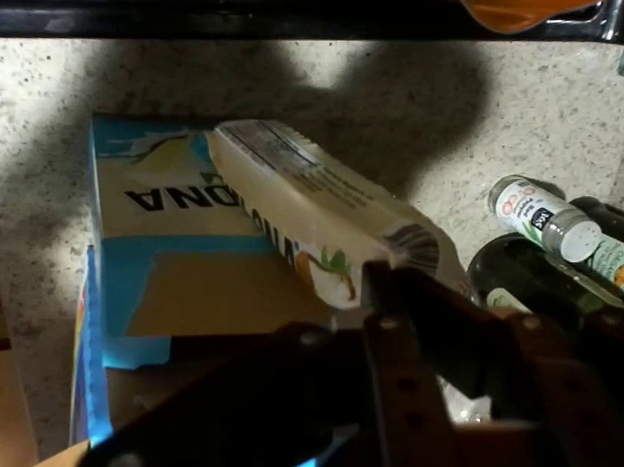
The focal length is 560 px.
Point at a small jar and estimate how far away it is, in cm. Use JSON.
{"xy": [551, 222], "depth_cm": 48.8}
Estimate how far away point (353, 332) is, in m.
0.13
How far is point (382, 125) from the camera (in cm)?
48.1
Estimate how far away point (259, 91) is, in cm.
43.3
